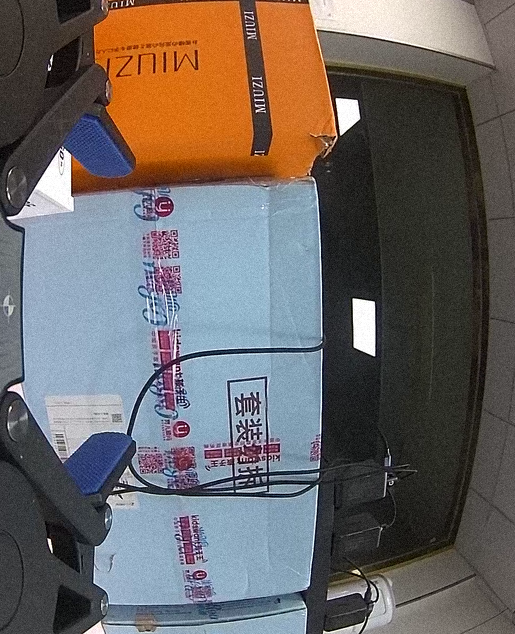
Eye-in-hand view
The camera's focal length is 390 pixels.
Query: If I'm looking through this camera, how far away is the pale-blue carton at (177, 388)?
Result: Looks like 34.5 centimeters.
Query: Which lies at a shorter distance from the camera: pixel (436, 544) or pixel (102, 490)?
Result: Pixel (102, 490) is in front.
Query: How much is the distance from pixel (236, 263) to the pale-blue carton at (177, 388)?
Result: Around 12.1 centimeters.
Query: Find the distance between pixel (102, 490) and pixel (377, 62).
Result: Just about 238.0 centimeters.
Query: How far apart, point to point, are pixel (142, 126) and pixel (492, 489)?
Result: About 280.1 centimeters apart.
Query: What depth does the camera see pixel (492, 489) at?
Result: Pixel (492, 489) sits about 212.0 centimeters away.
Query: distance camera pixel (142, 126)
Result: Close to 27.3 centimeters.
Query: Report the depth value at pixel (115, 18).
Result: The camera is 26.4 centimeters from pixel (115, 18).
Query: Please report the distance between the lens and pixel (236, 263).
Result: Somewhere near 33.4 centimeters.
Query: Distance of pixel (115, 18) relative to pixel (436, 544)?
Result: Straight line: 340.2 centimeters.
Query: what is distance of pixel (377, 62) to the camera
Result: The depth is 182.4 centimeters.
